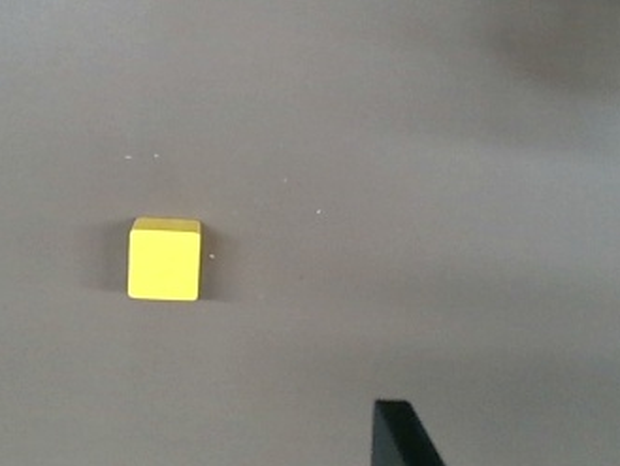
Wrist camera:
Along the gripper's forward direction, how far do the fingertips have left to the block?
(A) 34.7cm
(B) 75.1cm
A
To grab the block, do I steer left or right?
(A) left
(B) right
A
